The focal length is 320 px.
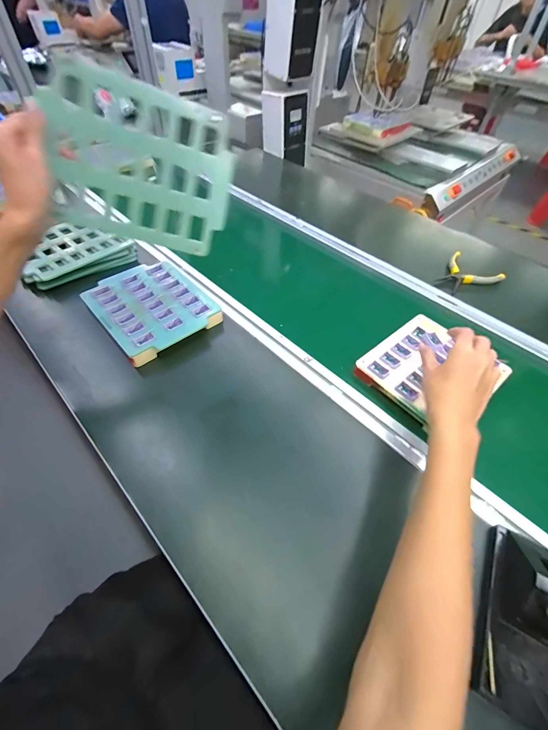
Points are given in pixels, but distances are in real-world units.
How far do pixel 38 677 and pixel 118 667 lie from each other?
3.67 inches

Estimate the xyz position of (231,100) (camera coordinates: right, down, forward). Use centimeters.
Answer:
(-18.3, -113.4, 135.2)

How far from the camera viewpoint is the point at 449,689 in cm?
19.9

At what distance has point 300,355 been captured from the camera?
21.40 inches

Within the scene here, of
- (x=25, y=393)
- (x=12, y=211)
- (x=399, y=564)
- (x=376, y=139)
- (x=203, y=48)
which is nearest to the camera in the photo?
(x=399, y=564)

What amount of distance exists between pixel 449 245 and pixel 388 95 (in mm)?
596

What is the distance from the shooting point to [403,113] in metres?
1.21

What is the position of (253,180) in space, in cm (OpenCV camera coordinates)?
(-7.9, -72.9, 124.5)

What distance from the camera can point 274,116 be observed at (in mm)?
1072

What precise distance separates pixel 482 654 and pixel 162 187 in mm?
622

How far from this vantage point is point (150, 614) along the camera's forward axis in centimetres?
45.2

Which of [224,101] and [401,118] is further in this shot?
[224,101]

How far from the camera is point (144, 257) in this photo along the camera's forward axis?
73.6 cm

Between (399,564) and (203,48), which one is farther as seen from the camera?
(203,48)

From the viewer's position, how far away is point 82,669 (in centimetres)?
39.5

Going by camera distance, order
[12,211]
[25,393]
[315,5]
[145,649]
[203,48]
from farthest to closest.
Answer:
[203,48] → [315,5] → [25,393] → [145,649] → [12,211]

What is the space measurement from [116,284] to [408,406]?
0.56 m

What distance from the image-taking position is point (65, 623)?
47.2 centimetres

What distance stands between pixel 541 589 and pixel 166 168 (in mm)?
608

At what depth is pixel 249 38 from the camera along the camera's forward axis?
1466 mm

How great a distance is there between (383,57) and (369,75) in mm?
58

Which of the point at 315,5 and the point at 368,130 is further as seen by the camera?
the point at 368,130

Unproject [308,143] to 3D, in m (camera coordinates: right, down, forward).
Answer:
(0.132, -0.840, 1.195)
